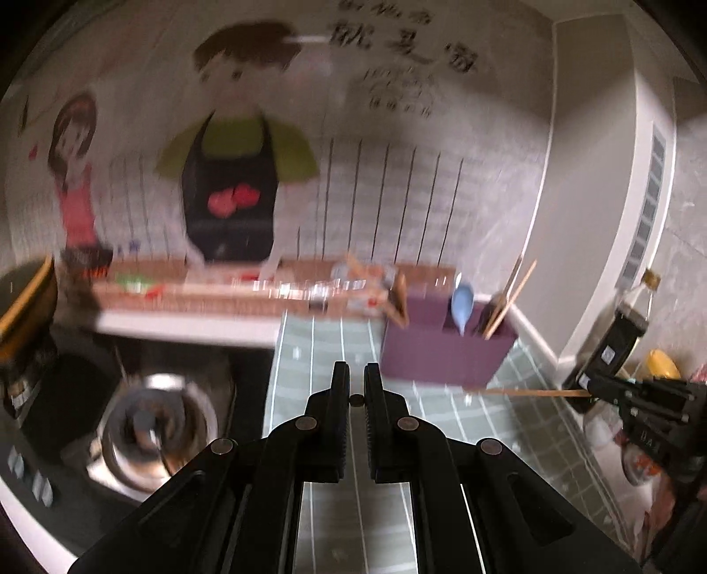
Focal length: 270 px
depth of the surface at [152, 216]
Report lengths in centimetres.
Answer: approximately 35.9 centimeters
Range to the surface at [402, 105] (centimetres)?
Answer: approximately 31.8 centimeters
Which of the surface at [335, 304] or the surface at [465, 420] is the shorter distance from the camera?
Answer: the surface at [465, 420]
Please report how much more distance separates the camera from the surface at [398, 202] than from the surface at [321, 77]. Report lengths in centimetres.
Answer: approximately 11.8 centimeters
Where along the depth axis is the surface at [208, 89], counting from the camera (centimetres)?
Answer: approximately 26.7 centimeters
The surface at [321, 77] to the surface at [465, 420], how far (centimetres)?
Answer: approximately 52.2 centimeters
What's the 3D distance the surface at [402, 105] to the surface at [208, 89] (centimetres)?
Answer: approximately 29.1 centimeters
